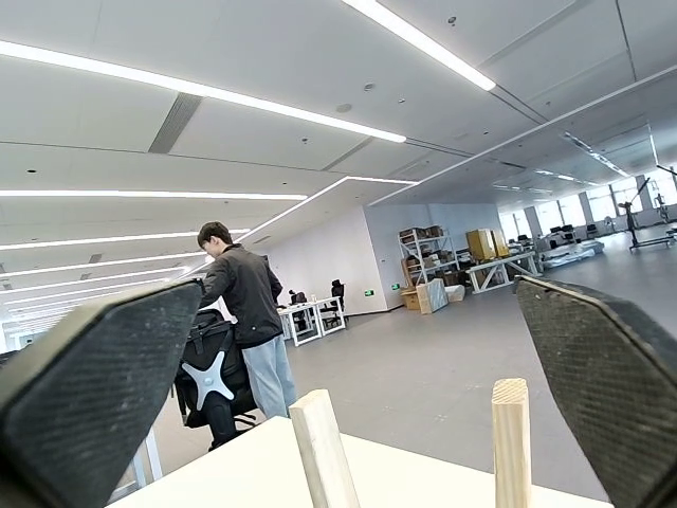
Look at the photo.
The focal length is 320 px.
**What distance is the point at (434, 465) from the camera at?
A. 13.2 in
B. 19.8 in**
B.

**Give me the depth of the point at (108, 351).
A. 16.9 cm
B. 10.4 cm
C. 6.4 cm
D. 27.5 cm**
C.

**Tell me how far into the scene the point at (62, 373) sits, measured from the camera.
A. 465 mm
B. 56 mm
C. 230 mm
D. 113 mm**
B.

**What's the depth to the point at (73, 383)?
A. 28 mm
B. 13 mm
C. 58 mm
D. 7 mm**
C.

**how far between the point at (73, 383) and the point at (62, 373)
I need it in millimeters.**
3 mm

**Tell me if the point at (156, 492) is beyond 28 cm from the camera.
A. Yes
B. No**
A.

